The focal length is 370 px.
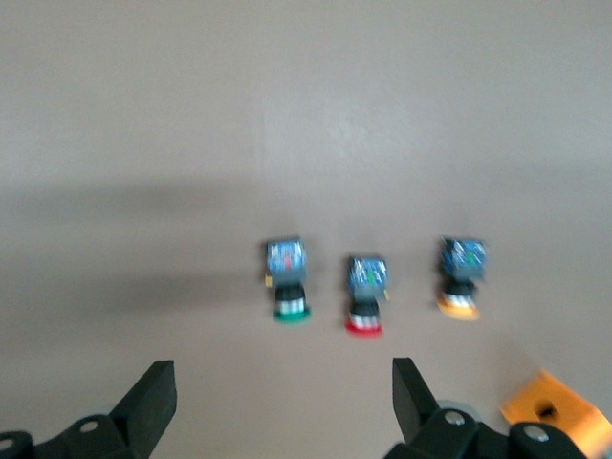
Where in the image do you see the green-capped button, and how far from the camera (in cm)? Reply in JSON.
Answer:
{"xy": [289, 279], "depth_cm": 34.0}

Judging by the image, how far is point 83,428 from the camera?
101 millimetres

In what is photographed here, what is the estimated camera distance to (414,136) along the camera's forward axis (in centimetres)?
36.0

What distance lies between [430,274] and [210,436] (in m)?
0.290

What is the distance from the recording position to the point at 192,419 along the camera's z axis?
15.10 inches

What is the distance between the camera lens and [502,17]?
35.0cm

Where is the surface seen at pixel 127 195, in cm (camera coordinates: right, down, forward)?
(-16.4, -3.2, 33.5)

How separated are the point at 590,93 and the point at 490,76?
0.373 feet

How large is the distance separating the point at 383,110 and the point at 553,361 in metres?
0.356

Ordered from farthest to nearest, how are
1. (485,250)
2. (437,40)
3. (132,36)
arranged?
(485,250) → (437,40) → (132,36)

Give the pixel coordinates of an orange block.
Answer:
[555,421]

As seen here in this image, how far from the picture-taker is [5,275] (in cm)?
33.3

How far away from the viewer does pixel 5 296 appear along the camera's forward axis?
0.336m

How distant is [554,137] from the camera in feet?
1.248

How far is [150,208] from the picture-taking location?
0.340m

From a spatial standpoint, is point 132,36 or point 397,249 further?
point 397,249

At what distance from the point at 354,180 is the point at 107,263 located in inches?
9.68

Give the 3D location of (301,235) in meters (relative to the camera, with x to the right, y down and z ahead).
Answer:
(-0.006, 0.005, 0.364)

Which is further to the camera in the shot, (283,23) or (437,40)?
(437,40)
